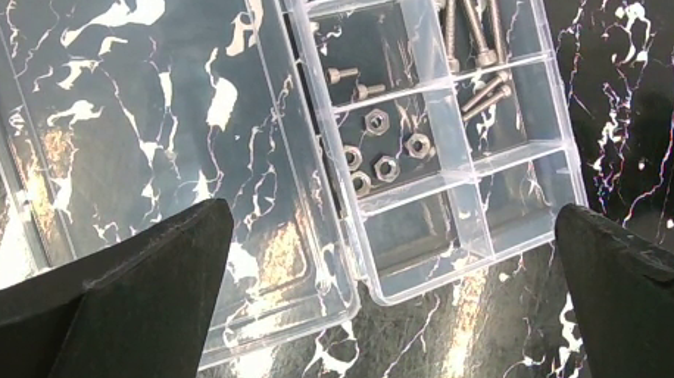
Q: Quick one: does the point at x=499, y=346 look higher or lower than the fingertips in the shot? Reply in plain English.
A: In the shot, the point at x=499, y=346 appears lower than the fingertips.
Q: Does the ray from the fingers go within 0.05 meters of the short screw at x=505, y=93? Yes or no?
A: no
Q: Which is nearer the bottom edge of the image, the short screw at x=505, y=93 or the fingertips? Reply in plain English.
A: The fingertips are nearer the bottom of the image than the short screw at x=505, y=93.
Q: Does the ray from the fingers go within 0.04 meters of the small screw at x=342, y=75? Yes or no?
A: no
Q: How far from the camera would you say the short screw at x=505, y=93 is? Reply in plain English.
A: Roughly 0.344 meters from the viewpoint.
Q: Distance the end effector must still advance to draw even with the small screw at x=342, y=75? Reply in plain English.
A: Still 0.145 meters.
